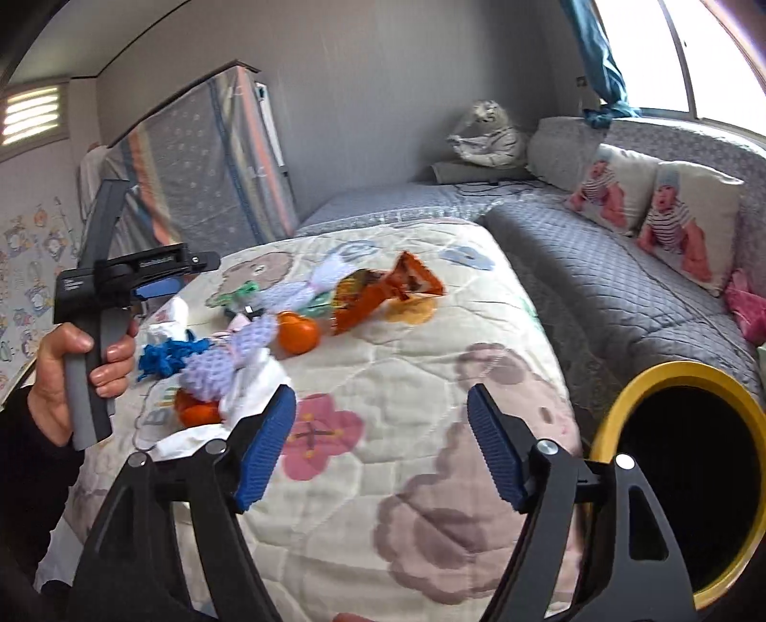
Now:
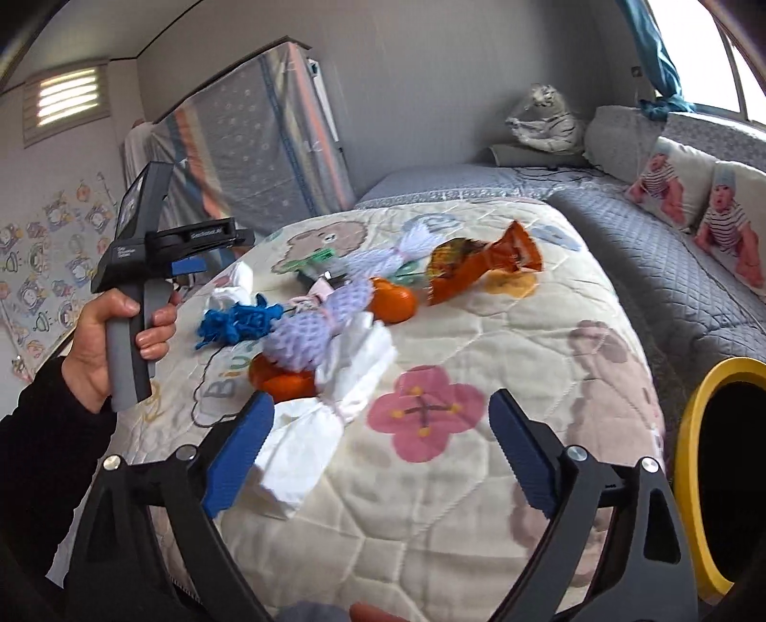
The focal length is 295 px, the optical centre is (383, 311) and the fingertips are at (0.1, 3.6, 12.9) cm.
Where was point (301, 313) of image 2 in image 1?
[209, 351]
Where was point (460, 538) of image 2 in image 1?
[331, 548]
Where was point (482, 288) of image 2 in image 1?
[382, 316]
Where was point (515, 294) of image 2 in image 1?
[412, 321]
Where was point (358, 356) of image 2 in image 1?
[251, 388]
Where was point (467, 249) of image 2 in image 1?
[367, 279]
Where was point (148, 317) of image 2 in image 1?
[104, 352]
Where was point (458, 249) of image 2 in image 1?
[360, 280]
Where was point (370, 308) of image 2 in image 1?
[275, 342]
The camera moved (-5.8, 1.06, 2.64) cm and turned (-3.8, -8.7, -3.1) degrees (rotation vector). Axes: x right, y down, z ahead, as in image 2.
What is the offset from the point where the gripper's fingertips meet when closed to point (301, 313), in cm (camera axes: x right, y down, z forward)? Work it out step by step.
In image 1: (209, 351)
Lens distortion: too large to triangulate
Depth by eye ≈ 23.8 cm
Right of the camera = (x - centre x) × depth / focal length = (301 - 383) × 23.8 / 295 = -6.6 cm
Down from the camera = (y - centre y) × depth / focal length = (313 - 311) × 23.8 / 295 = 0.2 cm
From the fingertips = (right, down, depth) - fingertips = (-6.6, 0.2, 23.8) - (0.1, 3.6, 12.9) = (-6.7, -3.4, 10.9) cm
Would closing now pinch that exact spot? no
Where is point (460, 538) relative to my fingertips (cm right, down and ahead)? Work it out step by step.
In image 1: (331, 548)
Lens distortion: too large to triangulate
Depth by eye ≈ 11.6 cm
Right of the camera ≈ 4.1 cm
Down from the camera ≈ 11.9 cm
From the fingertips = (right, down, depth) - fingertips = (4.1, 11.9, 11.6) - (0.1, 3.6, 12.9) = (4.0, 8.3, -1.3) cm
Would closing now pinch that exact spot? no
